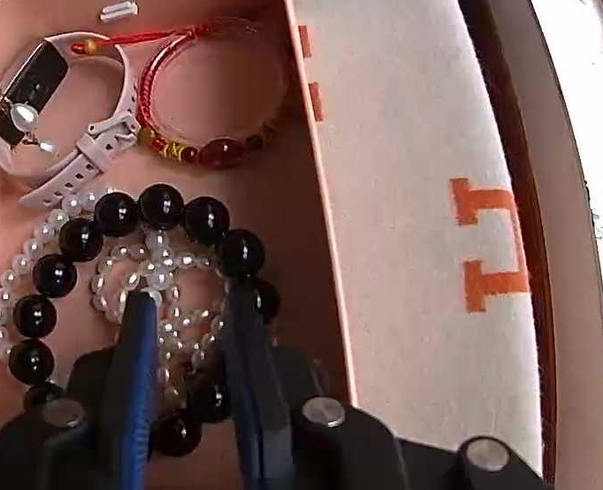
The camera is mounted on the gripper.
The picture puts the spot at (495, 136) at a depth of 18 cm.
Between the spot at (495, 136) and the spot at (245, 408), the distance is 14 cm.
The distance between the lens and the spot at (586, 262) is 55 cm.
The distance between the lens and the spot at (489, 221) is 17 cm.
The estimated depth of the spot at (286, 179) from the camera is 18 cm.
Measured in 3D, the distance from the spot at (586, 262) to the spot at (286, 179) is 49 cm.
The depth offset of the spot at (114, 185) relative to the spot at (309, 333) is 3 cm.
